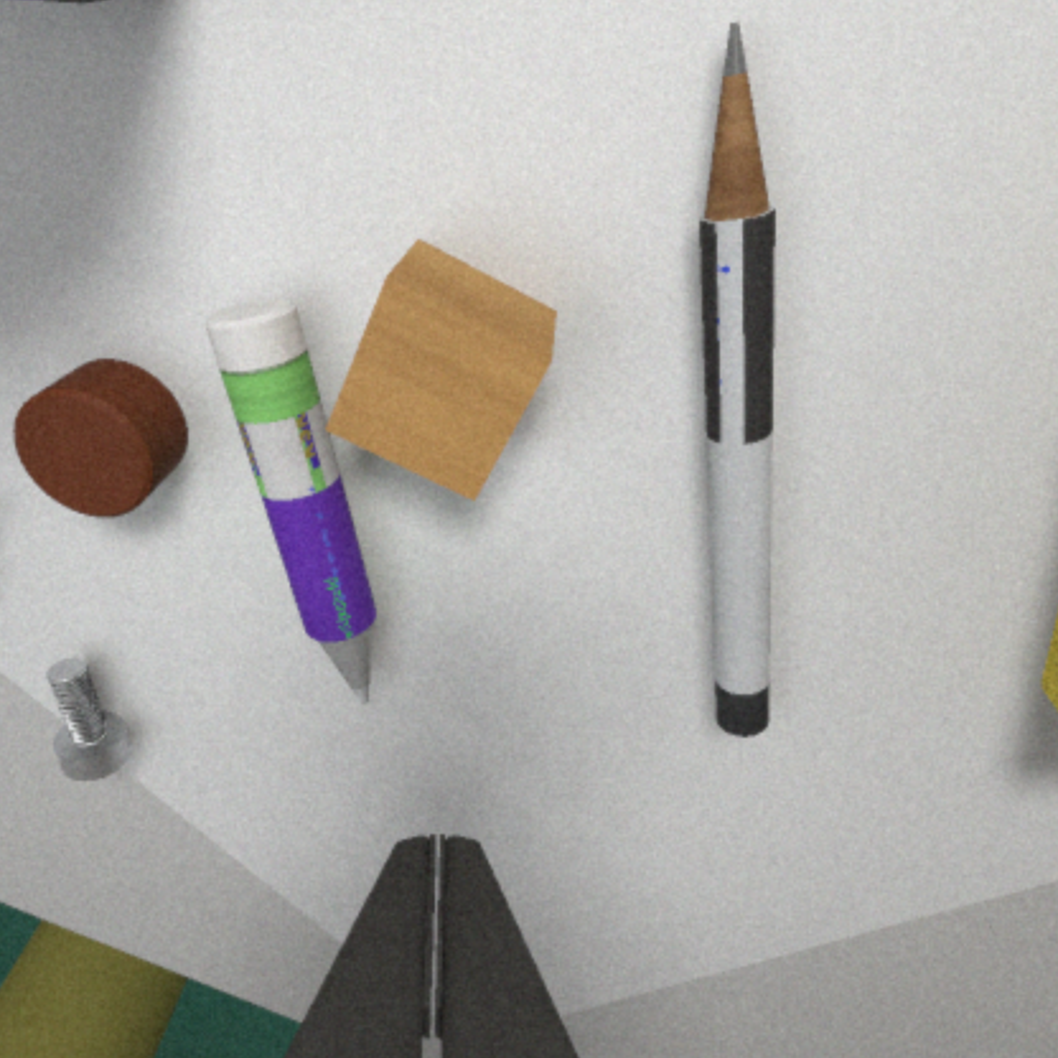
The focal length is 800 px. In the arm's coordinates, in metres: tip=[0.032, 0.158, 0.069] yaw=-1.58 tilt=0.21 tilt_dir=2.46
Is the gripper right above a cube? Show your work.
Cube: at (443, 370)
Spot straight below the gripper: (492, 541)
Gap right in the image ≈ -0.007 m
Gap up in the image ≈ 0.052 m
Image right, in the arm's axes = (cos(yaw), sin(yaw)) = (cos(-1.58), sin(-1.58)) = (-0.009, -1.000)
Image up, in the arm's axes = (-sin(yaw), cos(yaw)) = (1.000, -0.009)
Move = gap right × image right + gap up × image up = -0.007 × (-0.009, -1.000) + 0.052 × (1.000, -0.009) = (0.052, 0.007) m
New position = tip + move = (0.032, 0.158) + (0.052, 0.007) = (0.084, 0.165) m
Distance to move = √(0.052² + 0.007²) = 0.052 m
Lined up (within 0.02 m)? 0.052 ≥ 0.02, so no
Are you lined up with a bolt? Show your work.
Bolt: at (87, 728)
Spot straight below the gripper: (492, 541)
Gap right in the image ≈ -0.109 m
Gap up in the image ≈ -0.061 m
Image right, in the arm's axes = (cos(yaw), sin(yaw)) = (cos(-1.58), sin(-1.58)) = (-0.009, -1.000)
Image up, in the arm's axes = (-sin(yaw), cos(yaw)) = (1.000, -0.009)
Move = gap right × image right + gap up × image up = -0.109 × (-0.009, -1.000) + (-0.061) × (1.000, -0.009) = (-0.060, 0.110) m
New position = tip + move = (0.032, 0.158) + (-0.060, 0.110) = (-0.028, 0.268) m
Distance to move = √((-0.060)² + 0.110²) = 0.125 m
Lined up (within 0.02 m)? 0.125 ≥ 0.02, so no
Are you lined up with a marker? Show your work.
Marker: at (298, 476)
Spot straight below the gripper: (492, 541)
Gap right in the image ≈ -0.039 m
Gap up in the image ≈ 0.023 m
Image right, in the arm's axes = (cos(yaw), sin(yaw)) = (cos(-1.58), sin(-1.58)) = (-0.009, -1.000)
Image up, in the arm's axes = (-sin(yaw), cos(yaw)) = (1.000, -0.009)
Move = gap right × image right + gap up × image up = -0.039 × (-0.009, -1.000) + 0.023 × (1.000, -0.009) = (0.023, 0.039) m
New position = tip + move = (0.032, 0.158) + (0.023, 0.039) = (0.055, 0.197) m
Distance to move = √(0.023² + 0.039²) = 0.045 m
Lined up (within 0.02 m)? 0.045 ≥ 0.02, so no
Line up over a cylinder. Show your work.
Cylinder: at (100, 438)
Spot straight below the gripper: (492, 541)
Gap right in the image ≈ -0.078 m
Gap up in the image ≈ 0.030 m
Image right, in the arm's axes = (cos(yaw), sin(yaw)) = (cos(-1.58), sin(-1.58)) = (-0.009, -1.000)
Image up, in the arm's axes = (-sin(yaw), cos(yaw)) = (1.000, -0.009)
Move = gap right × image right + gap up × image up = -0.078 × (-0.009, -1.000) + 0.030 × (1.000, -0.009) = (0.031, 0.078) m
New position = tip + move = (0.032, 0.158) + (0.031, 0.078) = (0.063, 0.236) m
Distance to move = √(0.031² + 0.078²) = 0.084 m
Lined up before the move (within 0.02 m)? 0.084 ≥ 0.02, so no
